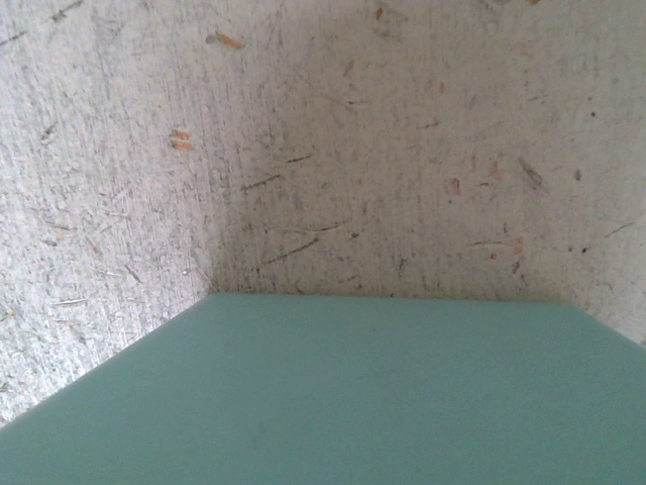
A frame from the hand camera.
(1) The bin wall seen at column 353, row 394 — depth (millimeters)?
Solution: 52mm
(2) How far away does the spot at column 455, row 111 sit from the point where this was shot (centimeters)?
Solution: 8.2cm
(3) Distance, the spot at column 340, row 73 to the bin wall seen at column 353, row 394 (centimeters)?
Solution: 6.4cm
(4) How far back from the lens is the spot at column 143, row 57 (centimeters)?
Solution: 8.7cm
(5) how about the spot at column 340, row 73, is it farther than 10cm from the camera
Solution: no
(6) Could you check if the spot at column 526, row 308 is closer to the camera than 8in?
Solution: yes
